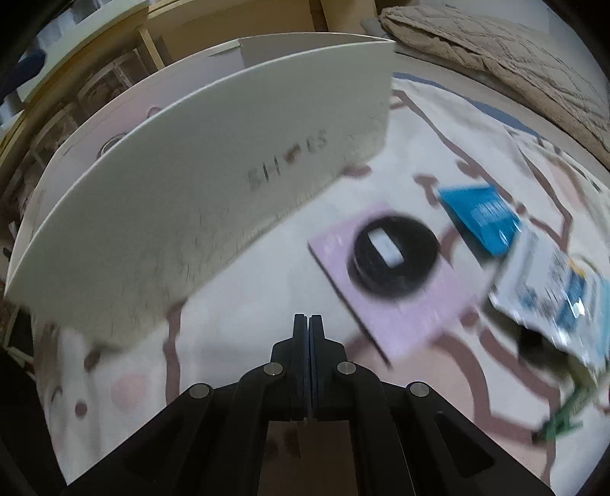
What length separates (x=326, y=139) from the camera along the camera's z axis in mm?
143

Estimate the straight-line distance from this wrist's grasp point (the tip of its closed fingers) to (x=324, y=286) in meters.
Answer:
0.03

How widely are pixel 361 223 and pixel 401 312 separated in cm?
6.6

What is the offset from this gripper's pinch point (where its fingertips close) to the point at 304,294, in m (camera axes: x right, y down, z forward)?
(-0.003, -0.018, 0.007)

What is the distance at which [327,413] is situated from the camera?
64mm

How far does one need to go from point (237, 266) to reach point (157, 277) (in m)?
0.06

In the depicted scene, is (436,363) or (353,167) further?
(353,167)

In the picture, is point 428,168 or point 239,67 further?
point 239,67

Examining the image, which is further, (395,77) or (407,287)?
(395,77)

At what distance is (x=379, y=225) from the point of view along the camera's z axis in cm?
12.7

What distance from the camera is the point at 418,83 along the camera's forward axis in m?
0.21

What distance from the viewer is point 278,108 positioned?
0.336ft

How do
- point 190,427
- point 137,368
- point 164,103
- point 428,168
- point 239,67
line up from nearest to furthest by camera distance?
point 190,427 < point 137,368 < point 428,168 < point 164,103 < point 239,67

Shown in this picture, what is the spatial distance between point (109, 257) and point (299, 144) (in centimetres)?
12.5

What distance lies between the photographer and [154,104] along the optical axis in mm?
215

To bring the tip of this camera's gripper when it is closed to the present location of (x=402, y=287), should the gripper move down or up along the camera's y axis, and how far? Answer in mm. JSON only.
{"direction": "up", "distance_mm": 24}

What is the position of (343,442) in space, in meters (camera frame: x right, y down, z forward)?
(0.018, 0.086, 0.088)

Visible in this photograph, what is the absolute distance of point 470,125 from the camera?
0.18 meters

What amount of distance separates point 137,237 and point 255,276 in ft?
0.26

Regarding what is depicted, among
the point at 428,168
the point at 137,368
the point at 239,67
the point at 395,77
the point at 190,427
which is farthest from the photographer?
the point at 395,77

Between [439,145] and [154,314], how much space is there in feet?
0.92

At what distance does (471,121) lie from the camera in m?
0.18

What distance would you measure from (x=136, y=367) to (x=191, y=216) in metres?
0.12

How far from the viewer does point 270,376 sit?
0.242 feet

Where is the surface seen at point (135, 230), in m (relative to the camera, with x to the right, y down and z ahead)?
(-0.083, -0.016, 0.092)

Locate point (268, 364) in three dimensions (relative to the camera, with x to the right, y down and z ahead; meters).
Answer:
(-0.014, 0.037, 0.079)

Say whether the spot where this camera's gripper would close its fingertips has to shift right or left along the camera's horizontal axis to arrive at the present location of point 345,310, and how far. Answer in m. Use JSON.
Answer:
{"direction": "right", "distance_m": 0.020}
